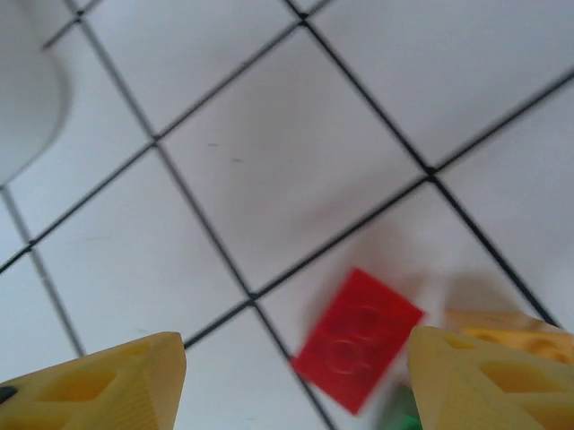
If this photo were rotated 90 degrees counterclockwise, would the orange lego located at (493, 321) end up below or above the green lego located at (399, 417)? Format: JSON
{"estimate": "above"}

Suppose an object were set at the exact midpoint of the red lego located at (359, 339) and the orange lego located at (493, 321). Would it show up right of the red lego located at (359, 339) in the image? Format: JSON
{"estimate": "yes"}

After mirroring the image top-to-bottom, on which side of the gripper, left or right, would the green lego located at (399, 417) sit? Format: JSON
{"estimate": "right"}

